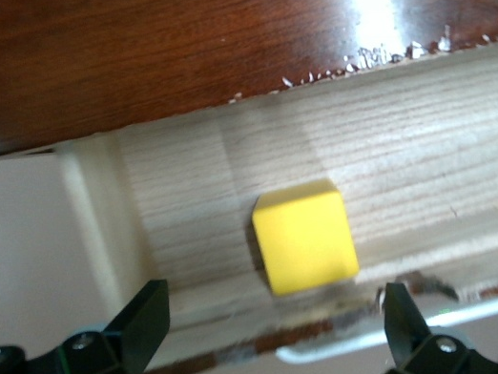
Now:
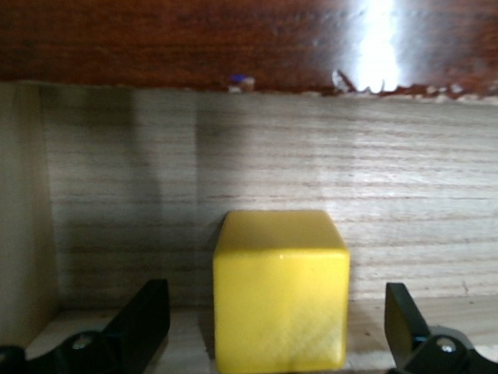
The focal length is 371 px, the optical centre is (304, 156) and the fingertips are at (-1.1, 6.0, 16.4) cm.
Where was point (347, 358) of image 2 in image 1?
[364, 269]
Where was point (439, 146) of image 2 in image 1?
[399, 109]
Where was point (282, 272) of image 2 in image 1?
[299, 215]
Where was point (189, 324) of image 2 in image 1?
[251, 278]
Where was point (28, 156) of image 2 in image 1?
[122, 187]
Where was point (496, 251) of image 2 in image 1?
[469, 177]
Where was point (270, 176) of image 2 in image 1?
[282, 162]
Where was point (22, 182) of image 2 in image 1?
[123, 204]
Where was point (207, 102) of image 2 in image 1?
[226, 123]
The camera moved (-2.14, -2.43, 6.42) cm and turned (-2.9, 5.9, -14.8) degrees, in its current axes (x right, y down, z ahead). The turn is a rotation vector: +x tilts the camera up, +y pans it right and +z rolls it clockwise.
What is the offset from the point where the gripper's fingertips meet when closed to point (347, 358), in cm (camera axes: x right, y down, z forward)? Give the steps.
Same point in image 1: (364, 269)
Lens distortion: small
With the camera's turn undone = (364, 269) rotated by (2.9, -5.9, 14.8) degrees = (297, 255)
Shift in y = 255 - 358 = -103 px
Pixels from centre = 255 - 156 = 99 px
Depth = (focal length * move down - pixels from centre * move ahead) / shift = (371 * (-2.43) - 99 * 6.42) / (-103) = (-901.53 - 635.58) / (-103) = -1537.11 / (-103) = 14.9 cm
Right of the camera = (x - centre x) * depth / focal length = (347 - 304) * 14.9 / 371 = 1.7 cm
Down from the camera = (y - centre y) * depth / focal length = (358 - 156) * 14.9 / 371 = 8.1 cm
Offset = (right, down, depth) - fingertips = (1.7, 8.1, 14.9) - (-1.1, 6.0, 16.4) = (2.8, 2.1, -1.5) cm
Is that point where the fingertips would close? no
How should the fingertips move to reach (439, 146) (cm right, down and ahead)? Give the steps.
Same point in image 1: (399, 109)
Lens distortion: small
With the camera's turn undone = (399, 109) rotated by (2.9, -5.9, 14.8) degrees = (371, 112)
Shift in x = 371 - 439 = -68 px
Pixels from centre = 371 - 304 = 67 px
Depth = (focal length * move right - pixels from centre * move ahead) / shift = (371 * (-2.14) - 67 * 6.42) / (-68) = (-793.94 - 430.14) / (-68) = -1224.08 / (-68) = 18.0 cm
Right of the camera = (x - centre x) * depth / focal length = (439 - 304) * 18.0 / 371 = 6.5 cm
Down from the camera = (y - centre y) * depth / focal length = (146 - 156) * 18.0 / 371 = -0.5 cm
Offset = (right, down, depth) - fingertips = (6.5, -0.5, 18.0) - (-1.1, 6.0, 16.4) = (7.6, -6.5, 1.6) cm
Is that point where the fingertips would close? no
